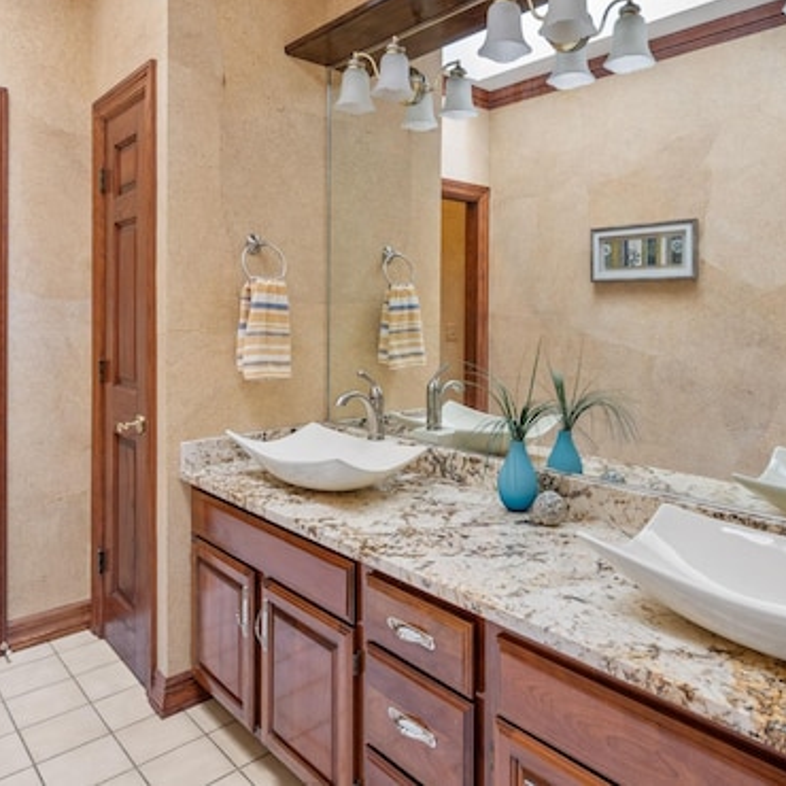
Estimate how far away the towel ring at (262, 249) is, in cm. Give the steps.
Edges: (251, 233), (251, 277)
True span ≈ 15.4 cm
Span in pixels = 277 - 233 = 44 px
Focal length ≈ 630 px
Depth = focal length · true span / span in pixels = 630 · 15.4 / 44 = 220.5 cm
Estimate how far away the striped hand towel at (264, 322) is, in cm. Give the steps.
Edges: (264, 277), (263, 380)
True span ≈ 34.4 cm
Span in pixels = √((264 - 263)² + (380 - 277)²) = 103 px
Depth = focal length · true span / span in pixels = 630 · 34.4 / 103 = 210.4 cm
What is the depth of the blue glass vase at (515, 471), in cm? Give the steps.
Edges: (517, 439), (517, 513)
True span ≈ 18.6 cm
Span in pixels = 513 - 439 = 74 px
Depth = focal length · true span / span in pixels = 630 · 18.6 / 74 = 158.4 cm
